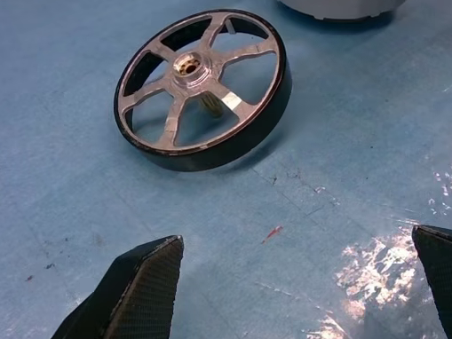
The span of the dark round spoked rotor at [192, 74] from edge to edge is 7.6 cm.
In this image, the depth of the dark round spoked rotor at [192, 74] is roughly 14.1 cm.
